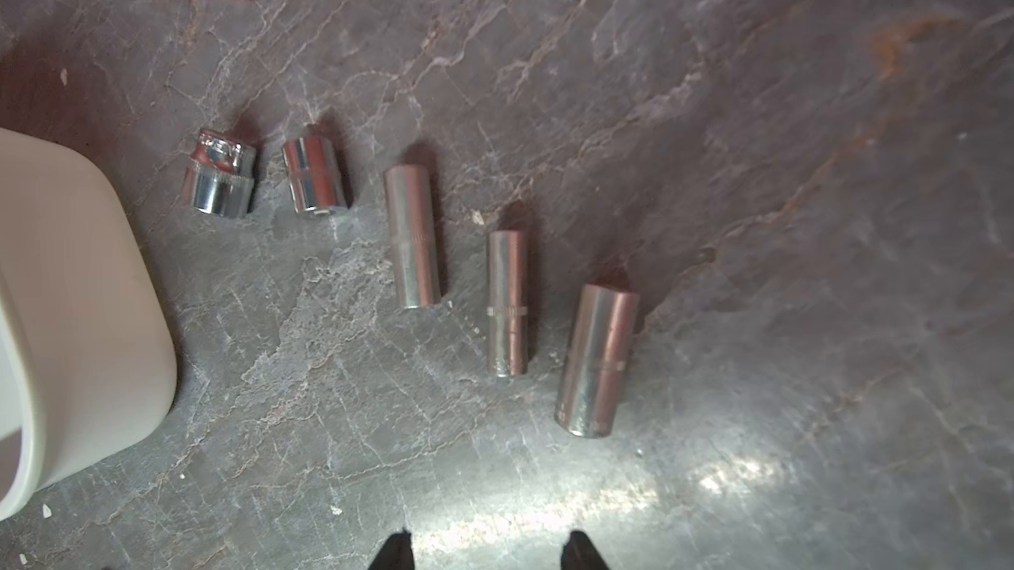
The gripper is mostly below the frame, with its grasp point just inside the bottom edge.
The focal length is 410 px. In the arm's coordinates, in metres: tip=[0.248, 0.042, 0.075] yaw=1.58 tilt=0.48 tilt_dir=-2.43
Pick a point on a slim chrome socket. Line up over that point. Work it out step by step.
Slim chrome socket: pixel (507, 241)
Spot straight below the gripper: (540, 448)
Error right in the picture ≈ -0.010 m
Error up in the picture ≈ 0.073 m
Picture right, in the arm's axes = (cos(yaw), sin(yaw)) = (cos(1.58), sin(1.58)) = (-0.009, 1.000)
Picture up, in the arm's axes = (-sin(yaw), cos(yaw)) = (-1.000, -0.009)
Move = error right * picture right + error up * picture up = -0.010 * (-0.009, 1.000) + 0.073 * (-1.000, -0.009) = (-0.073, -0.011) m
Target = tip + move = (0.248, 0.042) + (-0.073, -0.011) = (0.175, 0.031) m
Distance to move = sqrt((-0.073)^2 + (-0.011)^2) = 0.074 m
Already lined up (within 0.02 m)? 0.074 >= 0.02, so no
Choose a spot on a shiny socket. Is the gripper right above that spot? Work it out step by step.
Shiny socket: pixel (405, 180)
Spot straight below the gripper: (540, 448)
Error right in the picture ≈ -0.047 m
Error up in the picture ≈ 0.093 m
Picture right, in the arm's axes = (cos(yaw), sin(yaw)) = (cos(1.58), sin(1.58)) = (-0.009, 1.000)
Picture up, in the arm's axes = (-sin(yaw), cos(yaw)) = (-1.000, -0.009)
Move = error right * picture right + error up * picture up = -0.047 * (-0.009, 1.000) + 0.093 * (-1.000, -0.009) = (-0.093, -0.048) m
Target = tip + move = (0.248, 0.042) + (-0.093, -0.048) = (0.155, -0.006) m
Distance to move = sqrt((-0.093)^2 + (-0.048)^2) = 0.105 m
Lined up (within 0.02 m)? 0.105 >= 0.02, so no
